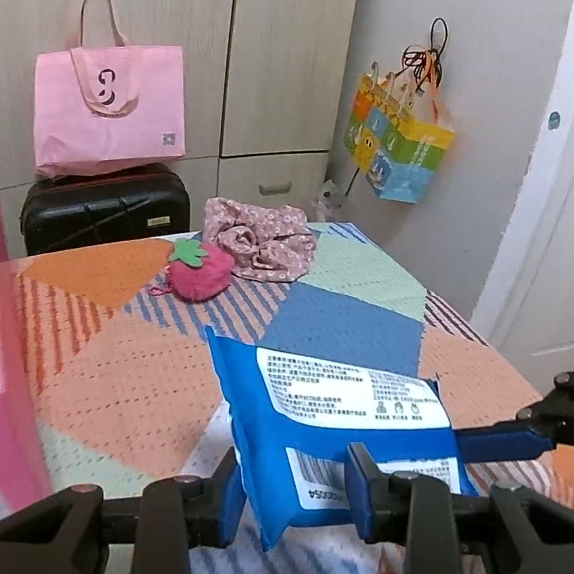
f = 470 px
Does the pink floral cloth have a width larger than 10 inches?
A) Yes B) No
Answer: B
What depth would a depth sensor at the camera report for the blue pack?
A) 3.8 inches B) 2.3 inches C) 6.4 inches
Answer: C
